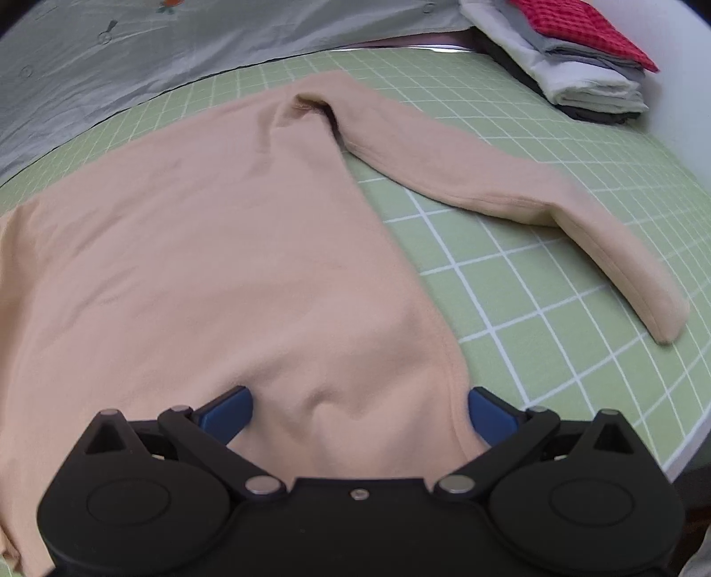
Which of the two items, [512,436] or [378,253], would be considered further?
[378,253]

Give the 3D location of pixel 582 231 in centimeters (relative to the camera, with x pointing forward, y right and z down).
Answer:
(17.5, 14.0, -4.9)

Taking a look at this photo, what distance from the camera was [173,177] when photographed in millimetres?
241

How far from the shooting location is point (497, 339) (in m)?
0.17

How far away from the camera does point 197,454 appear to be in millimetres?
63

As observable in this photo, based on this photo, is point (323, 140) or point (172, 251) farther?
point (323, 140)

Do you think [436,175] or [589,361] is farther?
[436,175]

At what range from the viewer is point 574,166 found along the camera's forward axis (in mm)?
274

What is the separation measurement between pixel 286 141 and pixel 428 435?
0.26m

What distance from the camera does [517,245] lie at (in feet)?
0.68

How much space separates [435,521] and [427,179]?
23.2 cm

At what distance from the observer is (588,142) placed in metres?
0.32

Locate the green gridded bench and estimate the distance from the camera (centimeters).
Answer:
(556, 284), 19.0 centimeters

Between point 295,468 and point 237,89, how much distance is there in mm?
452

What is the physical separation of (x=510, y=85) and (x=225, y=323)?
0.52 metres

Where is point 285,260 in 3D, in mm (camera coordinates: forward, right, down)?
(192, -46, -28)

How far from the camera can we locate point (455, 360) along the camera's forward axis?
157mm

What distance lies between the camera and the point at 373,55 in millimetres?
434
